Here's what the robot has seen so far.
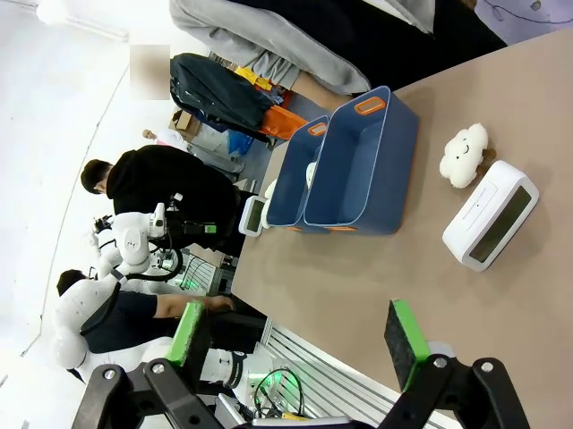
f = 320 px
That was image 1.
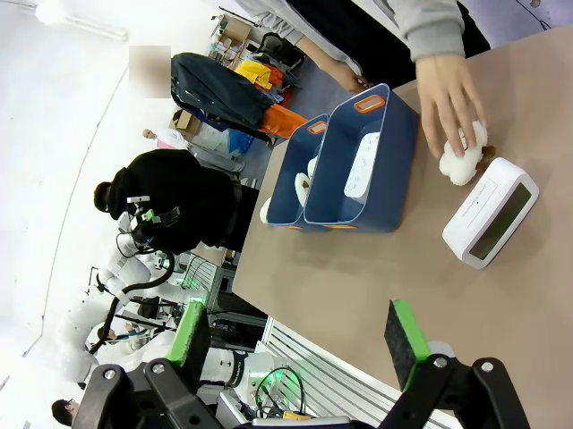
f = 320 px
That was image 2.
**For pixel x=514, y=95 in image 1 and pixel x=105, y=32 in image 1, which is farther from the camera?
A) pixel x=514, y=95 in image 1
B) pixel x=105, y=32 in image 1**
B) pixel x=105, y=32 in image 1

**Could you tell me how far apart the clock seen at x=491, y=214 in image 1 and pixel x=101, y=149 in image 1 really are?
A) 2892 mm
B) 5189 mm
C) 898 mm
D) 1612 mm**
B) 5189 mm

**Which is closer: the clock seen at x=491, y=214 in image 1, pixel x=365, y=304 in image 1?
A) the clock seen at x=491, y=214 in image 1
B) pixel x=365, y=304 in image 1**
A) the clock seen at x=491, y=214 in image 1

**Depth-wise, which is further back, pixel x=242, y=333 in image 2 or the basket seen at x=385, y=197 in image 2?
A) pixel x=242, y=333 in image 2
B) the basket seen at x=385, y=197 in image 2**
A) pixel x=242, y=333 in image 2

